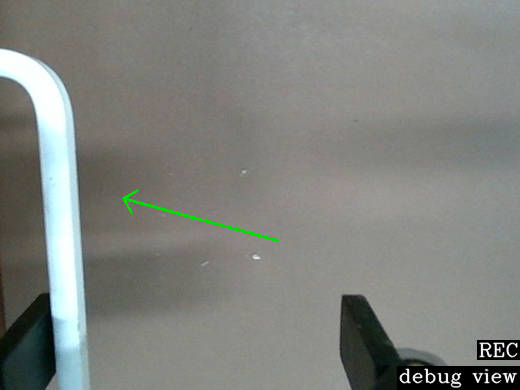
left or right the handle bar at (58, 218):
left
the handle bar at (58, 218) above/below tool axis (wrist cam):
up: 47 millimeters
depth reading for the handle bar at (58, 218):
124 millimeters
